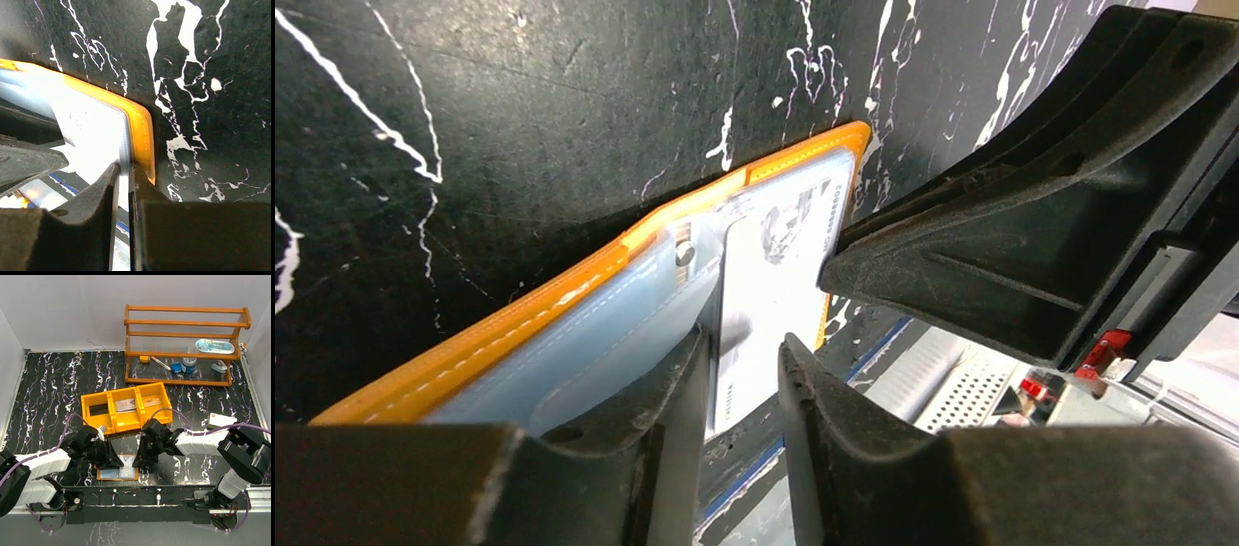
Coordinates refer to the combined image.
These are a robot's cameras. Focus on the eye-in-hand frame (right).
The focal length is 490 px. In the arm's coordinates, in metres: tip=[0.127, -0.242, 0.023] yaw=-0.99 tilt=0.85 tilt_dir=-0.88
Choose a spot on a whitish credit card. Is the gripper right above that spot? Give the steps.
Whitish credit card: pixel (777, 286)
Spot straight below the gripper: (732, 329)
Offset right in the picture ≈ 0.020 m
Offset up in the picture ≈ 0.003 m
Picture right, in the arm's axes = (cos(yaw), sin(yaw)) = (cos(-0.99), sin(-0.99)) = (0.549, -0.836)
Picture up, in the arm's axes = (-sin(yaw), cos(yaw)) = (0.836, 0.549)
Move = offset right × picture right + offset up × picture up = 0.020 × (0.549, -0.836) + 0.003 × (0.836, 0.549) = (0.013, -0.015) m
Target = tip + move = (0.127, -0.242) + (0.013, -0.015) = (0.140, -0.257) m
Distance to move = √(0.013² + (-0.015)²) = 0.01985 m
Lined up (within 0.02 m)? 0.01985 < 0.02, so yes
